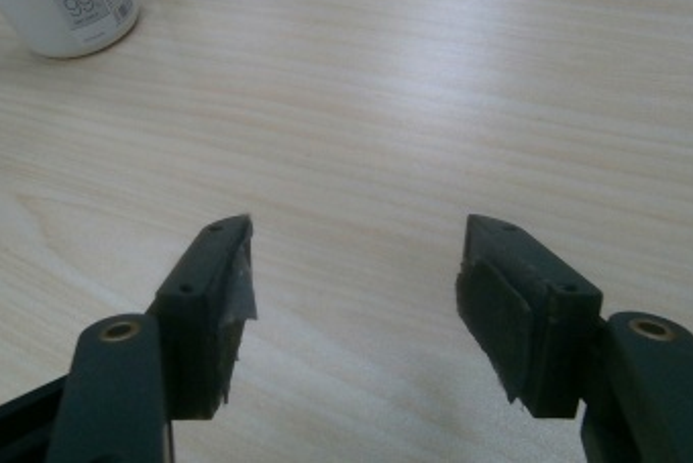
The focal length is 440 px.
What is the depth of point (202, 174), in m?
0.191
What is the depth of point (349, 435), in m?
0.127
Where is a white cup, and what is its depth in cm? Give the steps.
Position in the image: (70, 11)
Edges: (5, 15), (135, 15)
Apparent size = 135 - 5 = 130 px
Real size ≈ 6.9 cm
Depth = focal length · real size / apparent size = 440 · 6.9 / 130 = 23.4 cm
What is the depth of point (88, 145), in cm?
20.8
